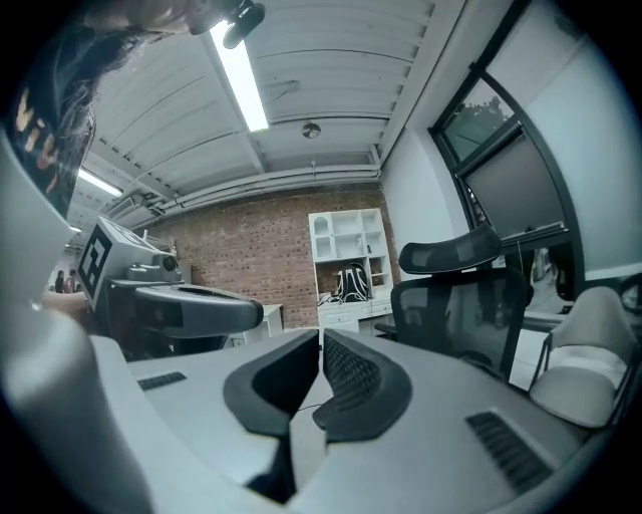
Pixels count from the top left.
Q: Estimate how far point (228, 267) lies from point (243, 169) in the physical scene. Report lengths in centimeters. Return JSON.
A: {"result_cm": 156.8}
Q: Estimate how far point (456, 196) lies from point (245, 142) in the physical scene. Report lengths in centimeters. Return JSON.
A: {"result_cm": 237.2}
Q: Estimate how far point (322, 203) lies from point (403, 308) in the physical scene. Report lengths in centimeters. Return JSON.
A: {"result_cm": 202.7}
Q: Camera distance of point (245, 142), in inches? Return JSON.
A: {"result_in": 56.5}
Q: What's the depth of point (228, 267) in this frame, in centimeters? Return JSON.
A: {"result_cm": 213.5}
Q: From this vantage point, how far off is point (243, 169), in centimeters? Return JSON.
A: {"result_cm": 206.0}
